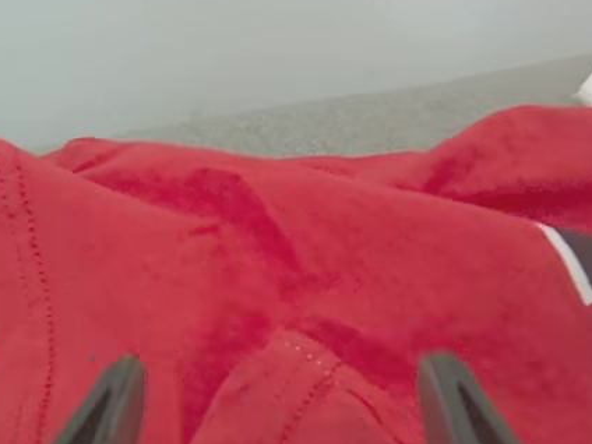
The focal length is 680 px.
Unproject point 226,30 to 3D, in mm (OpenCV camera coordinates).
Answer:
(-40, -110, 419)

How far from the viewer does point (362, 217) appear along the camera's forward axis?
0.176m

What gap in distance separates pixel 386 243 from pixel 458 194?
0.046 m

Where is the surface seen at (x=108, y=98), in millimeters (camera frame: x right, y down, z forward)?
(-111, -72, 416)

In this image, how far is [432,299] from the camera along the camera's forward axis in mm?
163

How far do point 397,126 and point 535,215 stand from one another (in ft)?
0.280

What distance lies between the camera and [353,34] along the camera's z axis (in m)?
0.445

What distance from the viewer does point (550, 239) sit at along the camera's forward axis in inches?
6.56

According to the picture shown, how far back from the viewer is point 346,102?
30.8 cm

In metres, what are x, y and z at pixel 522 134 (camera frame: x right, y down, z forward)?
(0.069, -0.026, 0.216)

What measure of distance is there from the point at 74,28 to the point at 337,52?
15.7cm

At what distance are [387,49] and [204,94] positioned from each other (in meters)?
0.120

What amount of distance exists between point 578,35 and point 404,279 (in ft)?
1.292

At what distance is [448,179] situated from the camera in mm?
210

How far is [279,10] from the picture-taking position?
1.386 feet

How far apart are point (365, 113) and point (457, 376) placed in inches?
8.05

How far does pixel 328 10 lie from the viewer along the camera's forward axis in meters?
0.432

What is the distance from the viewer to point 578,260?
162mm
